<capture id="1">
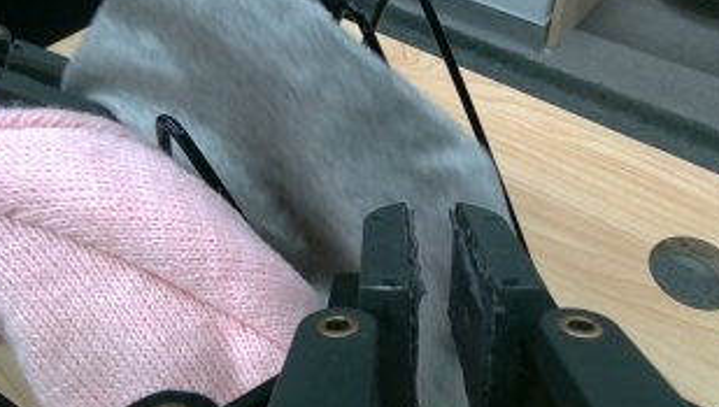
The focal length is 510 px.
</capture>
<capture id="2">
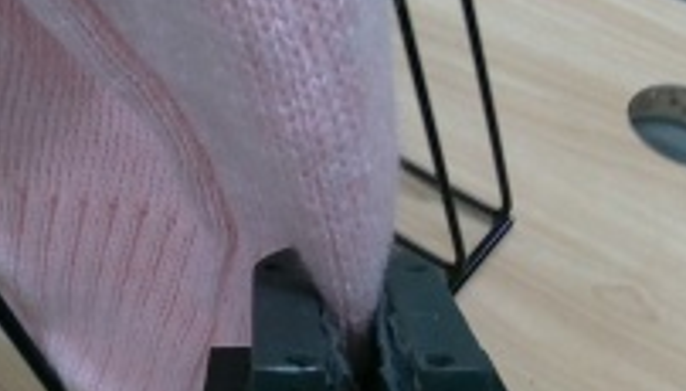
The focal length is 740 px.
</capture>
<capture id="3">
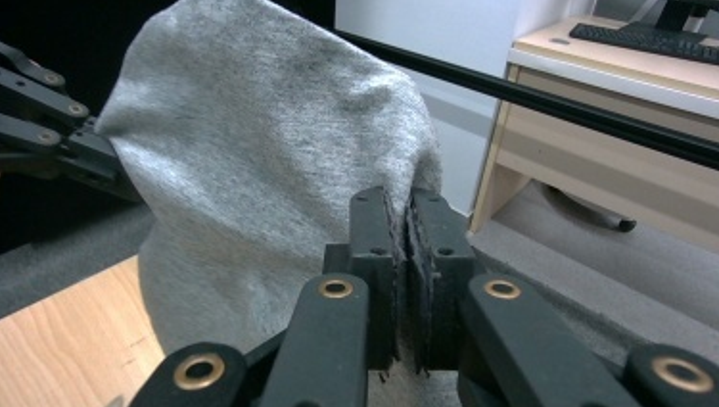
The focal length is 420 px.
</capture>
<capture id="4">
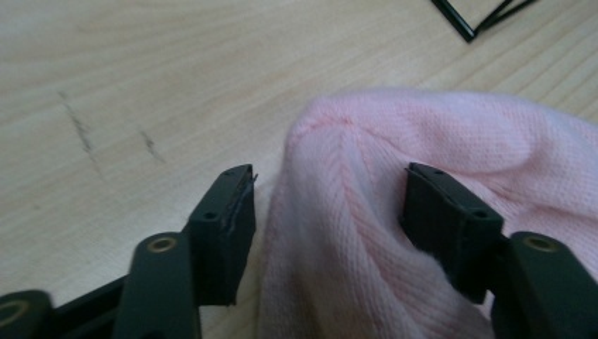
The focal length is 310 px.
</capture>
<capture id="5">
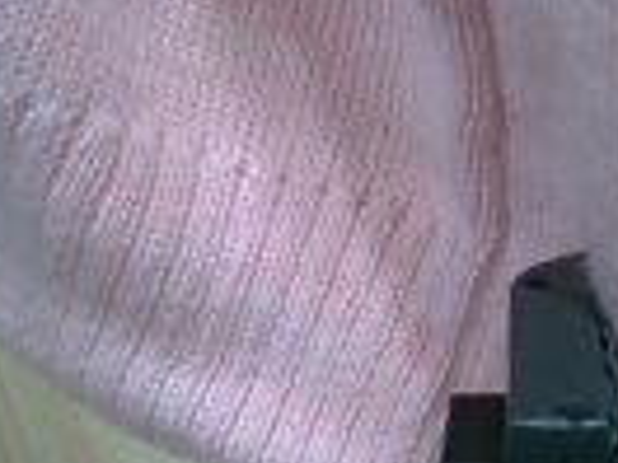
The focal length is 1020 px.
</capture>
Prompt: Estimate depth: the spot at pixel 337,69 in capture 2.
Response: Depth: 82 mm.

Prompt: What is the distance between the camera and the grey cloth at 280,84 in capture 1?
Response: 138 mm or so.

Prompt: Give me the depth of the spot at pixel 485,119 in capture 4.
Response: 92 mm or so.

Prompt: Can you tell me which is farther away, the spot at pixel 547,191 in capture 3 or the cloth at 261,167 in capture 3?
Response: It's the spot at pixel 547,191 in capture 3.

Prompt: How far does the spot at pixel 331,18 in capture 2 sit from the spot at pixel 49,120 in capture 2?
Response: About 79 mm apart.

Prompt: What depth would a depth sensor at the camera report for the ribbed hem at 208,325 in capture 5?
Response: Around 149 mm.

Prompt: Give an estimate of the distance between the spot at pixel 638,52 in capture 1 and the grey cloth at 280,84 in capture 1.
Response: It's about 1494 mm.

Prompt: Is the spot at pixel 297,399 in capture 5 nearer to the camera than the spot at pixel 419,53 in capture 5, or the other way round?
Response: The spot at pixel 419,53 in capture 5, I think.

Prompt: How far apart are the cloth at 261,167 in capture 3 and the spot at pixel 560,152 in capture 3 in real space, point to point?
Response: Roughly 1318 mm in a straight line.

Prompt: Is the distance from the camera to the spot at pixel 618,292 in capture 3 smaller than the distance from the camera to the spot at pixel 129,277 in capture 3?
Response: No

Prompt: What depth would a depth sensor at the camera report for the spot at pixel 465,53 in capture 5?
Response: I'd estimate 124 mm.

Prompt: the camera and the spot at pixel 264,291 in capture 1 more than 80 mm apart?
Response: Yes

